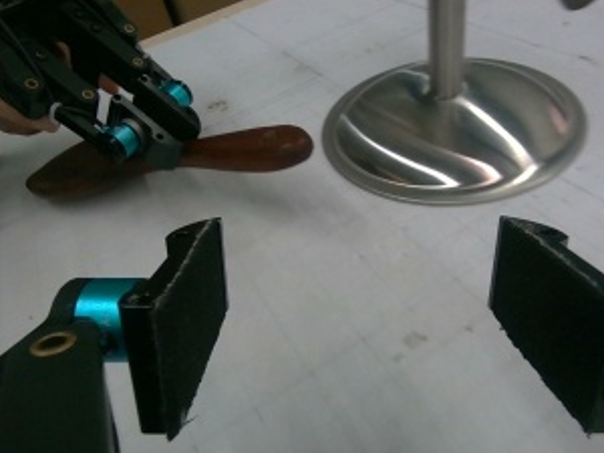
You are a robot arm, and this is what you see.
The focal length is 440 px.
far object point x=220, y=93 vs point x=280, y=196: point x=220, y=93
range point x=361, y=417 to point x=220, y=93: 273 mm
depth to point x=192, y=431: 160 mm
d(point x=403, y=95, point x=67, y=69): 189 mm
point x=194, y=345 z-depth: 82 mm
